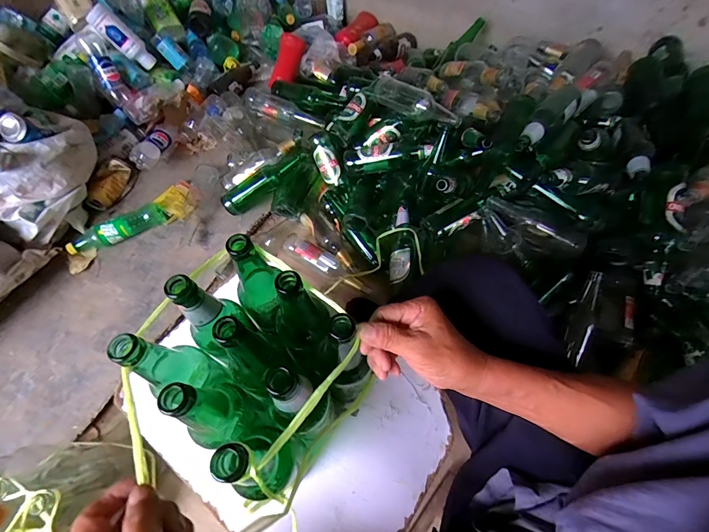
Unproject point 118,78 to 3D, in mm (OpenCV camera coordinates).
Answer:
(-685, -545, 1007)

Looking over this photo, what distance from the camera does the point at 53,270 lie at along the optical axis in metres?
0.88

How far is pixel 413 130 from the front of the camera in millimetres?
1019

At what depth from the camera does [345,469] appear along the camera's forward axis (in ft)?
1.59

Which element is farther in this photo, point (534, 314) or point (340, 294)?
point (340, 294)

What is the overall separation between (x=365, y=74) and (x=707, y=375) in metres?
1.06

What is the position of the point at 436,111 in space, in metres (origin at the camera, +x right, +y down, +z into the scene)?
(0.199, -0.373, 0.837)

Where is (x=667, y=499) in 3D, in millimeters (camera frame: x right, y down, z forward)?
(216, 161, 240)

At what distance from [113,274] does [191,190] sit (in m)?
0.30

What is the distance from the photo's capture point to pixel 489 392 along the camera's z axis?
344 mm

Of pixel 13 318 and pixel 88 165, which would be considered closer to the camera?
pixel 13 318

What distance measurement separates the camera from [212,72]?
1.16 m

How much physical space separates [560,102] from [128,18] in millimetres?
1224

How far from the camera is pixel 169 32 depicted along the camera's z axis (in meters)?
1.11

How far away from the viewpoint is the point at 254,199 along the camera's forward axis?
0.94 meters

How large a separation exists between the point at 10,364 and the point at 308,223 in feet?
2.45

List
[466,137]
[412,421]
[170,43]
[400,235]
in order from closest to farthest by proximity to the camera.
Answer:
[412,421]
[466,137]
[400,235]
[170,43]

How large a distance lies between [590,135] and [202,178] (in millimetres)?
954

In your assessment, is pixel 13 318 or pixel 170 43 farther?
pixel 170 43

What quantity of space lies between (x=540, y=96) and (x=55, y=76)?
1.29 m

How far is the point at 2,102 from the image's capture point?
80.3 cm

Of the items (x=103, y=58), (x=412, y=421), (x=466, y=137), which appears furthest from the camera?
(x=103, y=58)

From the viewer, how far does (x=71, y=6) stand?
3.195 ft
